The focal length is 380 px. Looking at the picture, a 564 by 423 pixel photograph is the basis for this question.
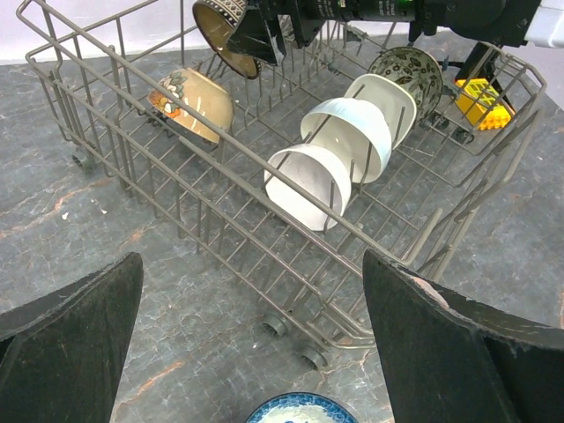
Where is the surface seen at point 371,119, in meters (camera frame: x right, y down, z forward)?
(0.103, -0.106, 0.448)

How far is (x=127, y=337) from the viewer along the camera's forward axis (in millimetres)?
128

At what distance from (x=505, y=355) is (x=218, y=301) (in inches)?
15.87

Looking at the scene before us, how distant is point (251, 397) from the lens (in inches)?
15.57

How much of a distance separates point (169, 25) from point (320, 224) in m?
0.48

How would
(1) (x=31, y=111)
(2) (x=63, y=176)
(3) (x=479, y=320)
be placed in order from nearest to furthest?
(3) (x=479, y=320) → (2) (x=63, y=176) → (1) (x=31, y=111)

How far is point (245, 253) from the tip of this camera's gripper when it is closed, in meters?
0.34

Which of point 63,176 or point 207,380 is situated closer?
point 207,380

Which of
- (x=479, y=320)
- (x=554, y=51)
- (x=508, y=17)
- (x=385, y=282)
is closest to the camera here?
(x=479, y=320)

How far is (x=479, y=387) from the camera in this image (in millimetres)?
74

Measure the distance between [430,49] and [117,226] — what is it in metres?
0.73

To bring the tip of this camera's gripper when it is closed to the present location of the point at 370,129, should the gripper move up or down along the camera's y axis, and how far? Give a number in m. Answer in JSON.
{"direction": "up", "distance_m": 0.112}

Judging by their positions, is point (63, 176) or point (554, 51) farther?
point (554, 51)

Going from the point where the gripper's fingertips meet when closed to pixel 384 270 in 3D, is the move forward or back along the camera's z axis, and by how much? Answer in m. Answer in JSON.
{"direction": "back", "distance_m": 0.023}

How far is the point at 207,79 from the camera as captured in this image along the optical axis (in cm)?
45.6

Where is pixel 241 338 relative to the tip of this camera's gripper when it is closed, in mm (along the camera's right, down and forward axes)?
(-35, 125, 278)

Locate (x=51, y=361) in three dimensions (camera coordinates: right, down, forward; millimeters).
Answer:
(-50, 33, 79)

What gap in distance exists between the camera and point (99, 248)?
0.45 metres

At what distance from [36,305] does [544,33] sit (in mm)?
348

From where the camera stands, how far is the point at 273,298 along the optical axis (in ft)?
1.51

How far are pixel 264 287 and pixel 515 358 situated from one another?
411mm

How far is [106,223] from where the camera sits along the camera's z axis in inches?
18.62

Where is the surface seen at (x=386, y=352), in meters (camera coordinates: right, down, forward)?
(0.033, 0.046, 0.125)

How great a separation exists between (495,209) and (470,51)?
43.7cm

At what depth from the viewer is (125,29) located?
25.80 inches

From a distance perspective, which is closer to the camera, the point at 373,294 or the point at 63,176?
the point at 373,294

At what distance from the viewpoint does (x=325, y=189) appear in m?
0.45
